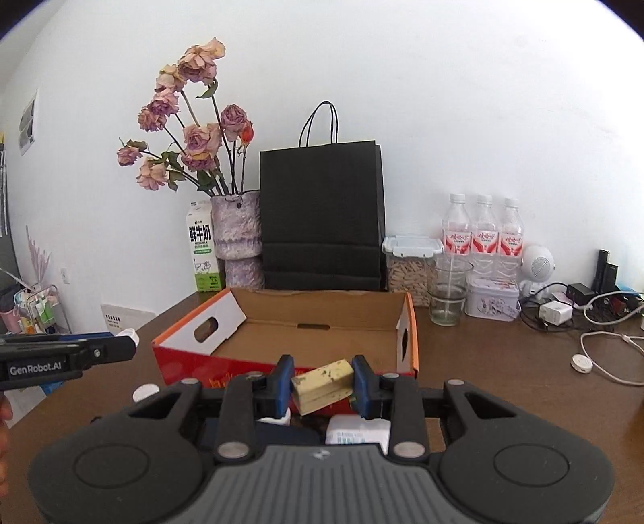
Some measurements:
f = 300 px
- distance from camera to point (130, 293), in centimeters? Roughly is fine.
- The z-distance from the camera to point (130, 293) is 102cm.
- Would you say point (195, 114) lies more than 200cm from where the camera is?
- nope
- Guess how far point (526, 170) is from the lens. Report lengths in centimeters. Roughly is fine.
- The camera is separated from point (526, 170) by 51cm.
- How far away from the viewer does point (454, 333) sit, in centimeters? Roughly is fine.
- The camera is separated from point (454, 333) by 48cm.
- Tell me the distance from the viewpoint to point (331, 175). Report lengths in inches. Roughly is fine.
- Along the camera's viewing axis, point (331, 175) is 21in out.
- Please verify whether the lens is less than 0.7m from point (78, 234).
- nope
